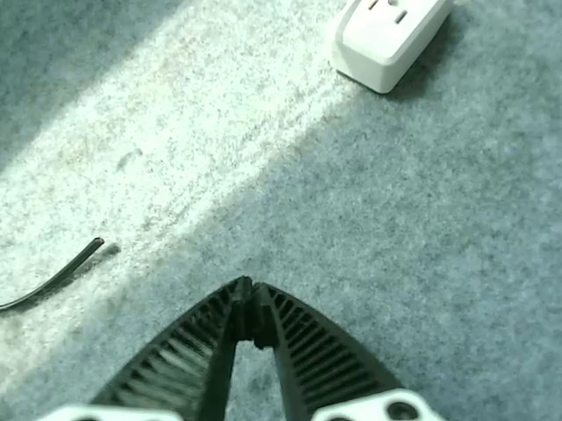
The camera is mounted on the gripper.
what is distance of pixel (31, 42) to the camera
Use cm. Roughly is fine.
About 20 centimeters.

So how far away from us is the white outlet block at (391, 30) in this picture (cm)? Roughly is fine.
About 14 centimeters.

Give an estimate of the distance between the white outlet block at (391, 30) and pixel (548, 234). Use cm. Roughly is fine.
About 9 centimeters.

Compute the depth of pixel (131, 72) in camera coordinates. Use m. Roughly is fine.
About 0.19 meters.

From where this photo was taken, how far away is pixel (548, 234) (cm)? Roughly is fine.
About 14 centimeters.

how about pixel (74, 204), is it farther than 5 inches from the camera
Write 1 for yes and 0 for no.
1

